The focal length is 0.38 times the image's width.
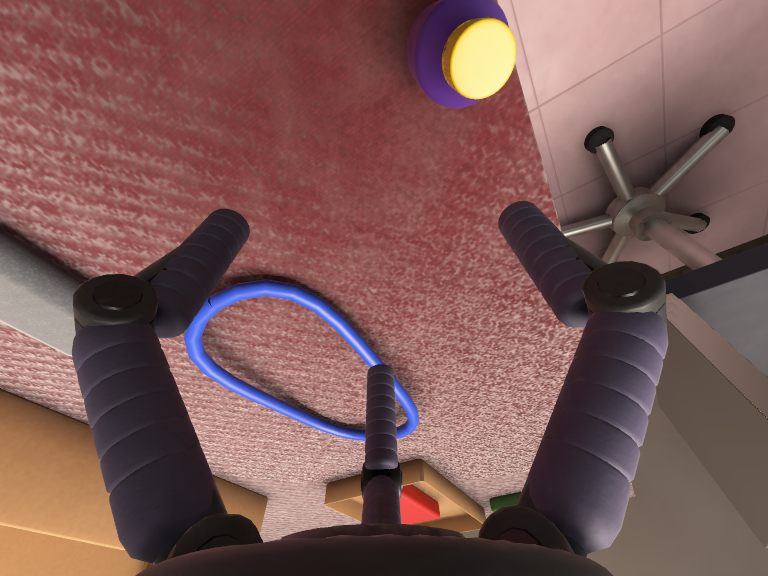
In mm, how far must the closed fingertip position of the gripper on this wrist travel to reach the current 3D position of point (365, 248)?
167

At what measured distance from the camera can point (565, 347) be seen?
15.25 inches

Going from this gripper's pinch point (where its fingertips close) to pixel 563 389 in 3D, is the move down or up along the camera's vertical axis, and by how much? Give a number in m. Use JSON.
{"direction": "down", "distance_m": 0.021}

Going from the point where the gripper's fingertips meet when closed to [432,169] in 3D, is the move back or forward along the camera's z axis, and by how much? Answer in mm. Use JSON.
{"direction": "forward", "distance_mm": 118}

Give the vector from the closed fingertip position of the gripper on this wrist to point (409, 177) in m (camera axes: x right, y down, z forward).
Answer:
(0.023, -0.086, 0.121)

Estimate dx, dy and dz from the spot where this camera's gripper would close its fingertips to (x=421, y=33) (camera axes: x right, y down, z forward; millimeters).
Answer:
(20, -116, 16)

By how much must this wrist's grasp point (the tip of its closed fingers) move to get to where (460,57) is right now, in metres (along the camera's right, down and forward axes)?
(0.032, -0.087, -0.009)

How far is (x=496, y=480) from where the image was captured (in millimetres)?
655

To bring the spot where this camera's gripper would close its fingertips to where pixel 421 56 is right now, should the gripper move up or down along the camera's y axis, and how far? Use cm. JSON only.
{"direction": "up", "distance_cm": 10.7}

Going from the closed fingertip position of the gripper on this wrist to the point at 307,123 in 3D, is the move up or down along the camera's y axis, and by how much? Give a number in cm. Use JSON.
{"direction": "up", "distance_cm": 11.6}

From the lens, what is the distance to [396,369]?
41.0 centimetres

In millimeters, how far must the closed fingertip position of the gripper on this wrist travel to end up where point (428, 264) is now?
182

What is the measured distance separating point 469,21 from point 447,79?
0.02 meters

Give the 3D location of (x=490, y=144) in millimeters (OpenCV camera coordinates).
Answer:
(80, -107, 236)

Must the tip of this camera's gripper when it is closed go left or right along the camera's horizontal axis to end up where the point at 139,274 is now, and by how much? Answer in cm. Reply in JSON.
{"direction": "left", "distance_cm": 5.6}

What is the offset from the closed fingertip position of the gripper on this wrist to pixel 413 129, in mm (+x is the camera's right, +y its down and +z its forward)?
(24, -113, 99)

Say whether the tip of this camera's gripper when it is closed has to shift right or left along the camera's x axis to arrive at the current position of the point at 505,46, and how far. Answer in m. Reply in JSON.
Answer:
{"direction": "right", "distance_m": 0.049}

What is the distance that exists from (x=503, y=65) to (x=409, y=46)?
0.262 ft

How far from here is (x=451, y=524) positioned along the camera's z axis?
773 millimetres
